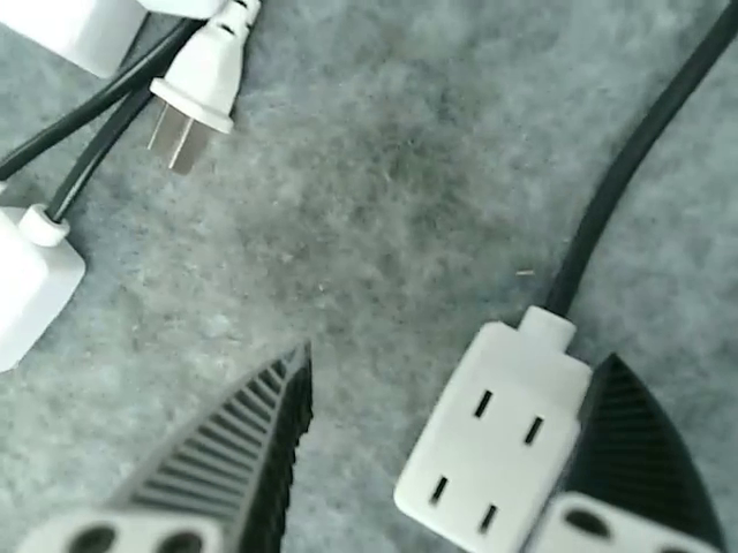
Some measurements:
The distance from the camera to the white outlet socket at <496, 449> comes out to 11.4 cm.
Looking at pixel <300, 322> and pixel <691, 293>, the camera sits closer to pixel <691, 293>.
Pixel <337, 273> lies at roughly 14.0 cm from the camera.
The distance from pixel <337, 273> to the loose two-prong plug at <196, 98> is 5.8 cm.
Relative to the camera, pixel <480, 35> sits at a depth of 12.9 cm.
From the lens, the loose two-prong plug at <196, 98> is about 13.5 cm away.
